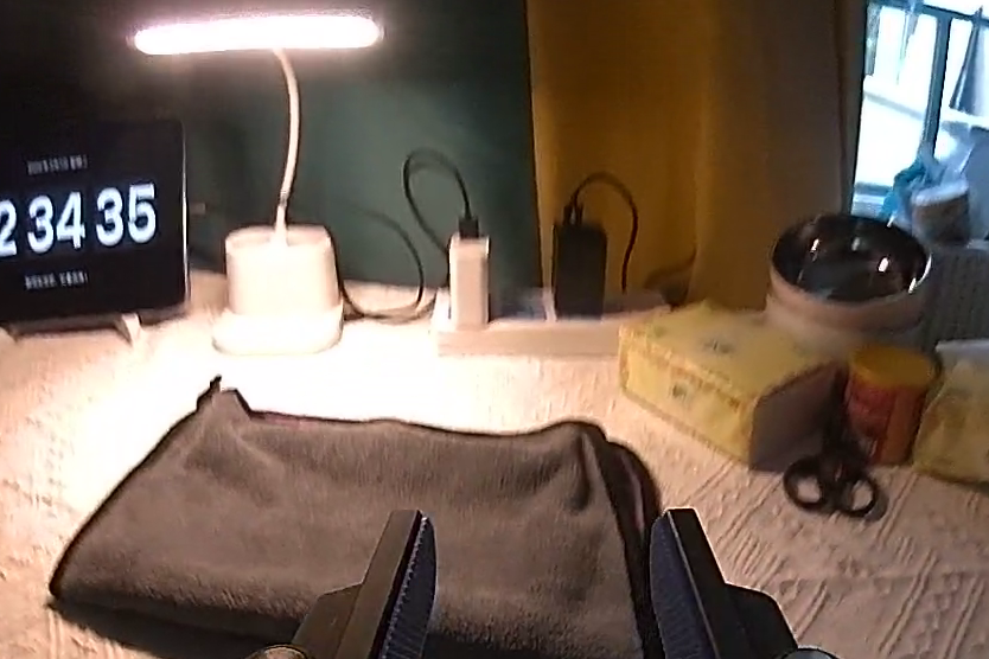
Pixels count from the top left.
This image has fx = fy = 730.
### Relative to the desk lamp at pixel (x=285, y=292), where is the tissue box at pixel (x=726, y=377) along the camera's left/right, up/down and forward/back axes? Answer in cm. Count right and up and forward as positive. Format: JSON
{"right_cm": 32.1, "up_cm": -6.1, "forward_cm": -12.9}

### As the image shows it, is the tissue box at pixel (x=726, y=377) left or right of the dark towel at pixel (x=244, y=516)? Format: JSON
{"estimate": "right"}

### Robot gripper fingers open to 6 centimeters: is the tissue box at pixel (x=726, y=377) narrow enough to fit between them? Format: JSON
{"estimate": false}

